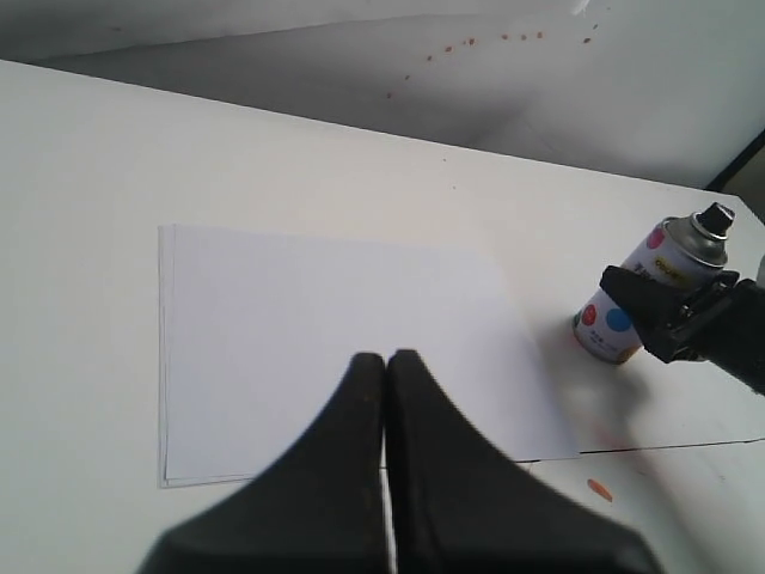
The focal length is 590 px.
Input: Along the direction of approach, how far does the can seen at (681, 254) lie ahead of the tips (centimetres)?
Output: 33.3
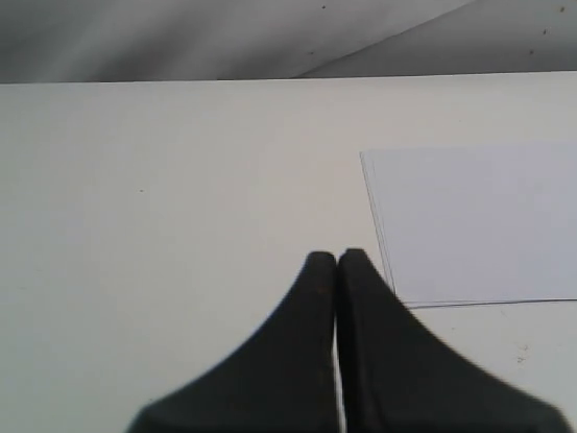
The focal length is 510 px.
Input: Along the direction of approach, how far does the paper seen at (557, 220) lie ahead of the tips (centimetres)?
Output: 28.7
